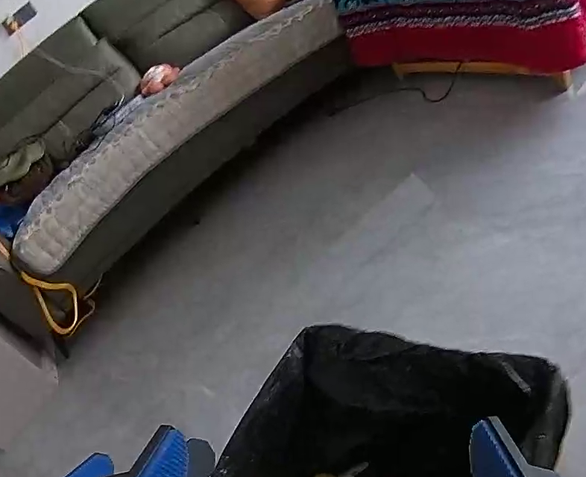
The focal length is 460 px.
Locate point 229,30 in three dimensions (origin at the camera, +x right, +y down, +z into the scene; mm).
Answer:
(-285, -910, 1842)

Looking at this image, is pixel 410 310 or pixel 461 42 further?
pixel 461 42

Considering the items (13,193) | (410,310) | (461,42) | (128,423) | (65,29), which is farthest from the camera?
(65,29)

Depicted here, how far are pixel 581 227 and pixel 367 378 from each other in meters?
0.538

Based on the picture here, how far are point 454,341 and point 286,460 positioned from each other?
1.141ft

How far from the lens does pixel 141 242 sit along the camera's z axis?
5.564ft

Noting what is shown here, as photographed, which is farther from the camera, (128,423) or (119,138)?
(119,138)

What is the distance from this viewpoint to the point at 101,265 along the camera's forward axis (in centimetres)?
137.5

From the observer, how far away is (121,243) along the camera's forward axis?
1.399 metres

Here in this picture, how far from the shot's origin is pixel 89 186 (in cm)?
125.6

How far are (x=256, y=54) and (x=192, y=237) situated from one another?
0.635 m

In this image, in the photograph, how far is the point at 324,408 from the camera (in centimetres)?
56.1

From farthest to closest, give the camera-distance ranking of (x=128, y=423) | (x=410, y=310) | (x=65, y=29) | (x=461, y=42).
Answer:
1. (x=65, y=29)
2. (x=461, y=42)
3. (x=128, y=423)
4. (x=410, y=310)

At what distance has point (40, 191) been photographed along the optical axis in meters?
1.456

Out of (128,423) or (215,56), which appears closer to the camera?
(128,423)

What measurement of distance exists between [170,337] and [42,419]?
1.829 ft

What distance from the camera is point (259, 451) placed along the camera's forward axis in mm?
518

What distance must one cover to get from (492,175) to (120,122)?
1.156m

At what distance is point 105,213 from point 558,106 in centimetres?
131.8

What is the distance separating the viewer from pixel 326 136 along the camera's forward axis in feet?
5.106

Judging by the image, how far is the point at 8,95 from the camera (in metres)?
1.590

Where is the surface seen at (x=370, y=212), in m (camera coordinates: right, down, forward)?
(0.186, -0.065, 1.105)

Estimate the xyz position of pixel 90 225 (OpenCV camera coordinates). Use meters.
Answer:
(-0.606, -0.054, 1.285)
